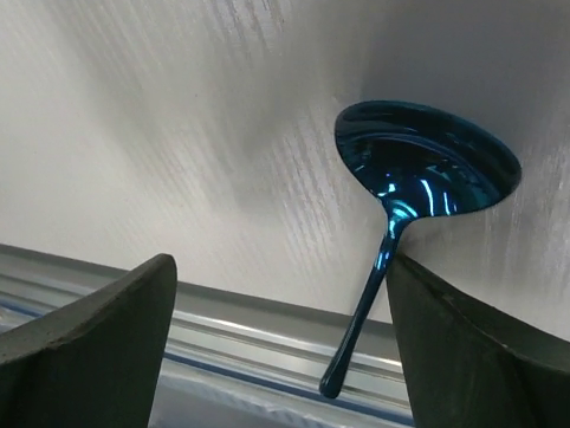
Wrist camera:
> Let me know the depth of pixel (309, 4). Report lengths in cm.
9.1 centimeters
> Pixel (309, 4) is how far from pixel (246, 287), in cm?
13.3 centimeters
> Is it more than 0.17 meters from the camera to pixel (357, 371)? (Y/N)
Y
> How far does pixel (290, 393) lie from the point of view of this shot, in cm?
27.5 centimeters
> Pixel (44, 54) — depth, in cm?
13.2 centimeters
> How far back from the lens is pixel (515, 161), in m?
0.099 meters
